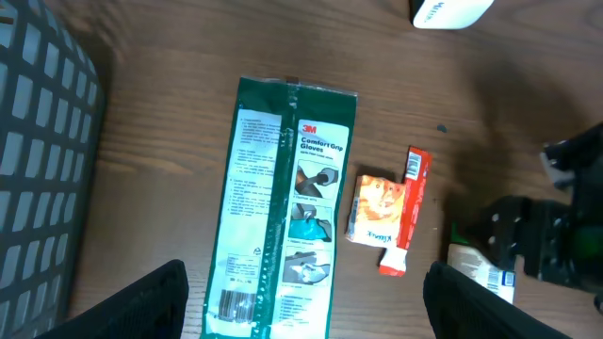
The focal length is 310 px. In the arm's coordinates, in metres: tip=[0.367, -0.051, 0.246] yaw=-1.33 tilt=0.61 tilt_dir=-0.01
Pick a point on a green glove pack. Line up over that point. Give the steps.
Green glove pack: at (268, 295)
Where the gripper would land: (263, 230)
Error right in the image ≈ 0.007 m
Error up in the image ≈ -0.068 m
Image right, in the arm's axes = (cos(yaw), sin(yaw)) = (cos(-1.33), sin(-1.33)) = (0.238, -0.971)
Image up, in the arm's axes = (-sin(yaw), cos(yaw)) = (0.971, 0.238)
Move = error right × image right + error up × image up = 0.007 × (0.238, -0.971) + (-0.068) × (0.971, 0.238) = (-0.064, -0.023) m
Target = tip + move = (0.367, -0.051) + (-0.064, -0.023) = (0.303, -0.074) m
Distance to move = √((-0.064)² + (-0.023)²) = 0.068 m
Lined up already (within 0.02 m)? 0.068 ≥ 0.02, so no
